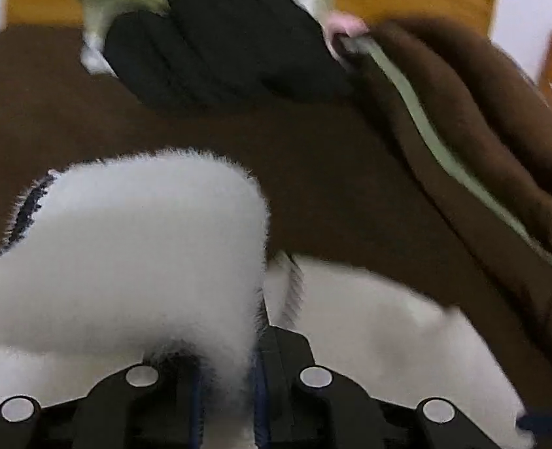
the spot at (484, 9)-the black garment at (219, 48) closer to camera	the black garment at (219, 48)
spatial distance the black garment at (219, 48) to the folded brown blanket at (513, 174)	57.9 cm
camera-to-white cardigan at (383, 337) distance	38.8 cm
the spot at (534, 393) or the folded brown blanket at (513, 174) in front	the spot at (534, 393)
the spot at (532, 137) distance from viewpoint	54.8 cm
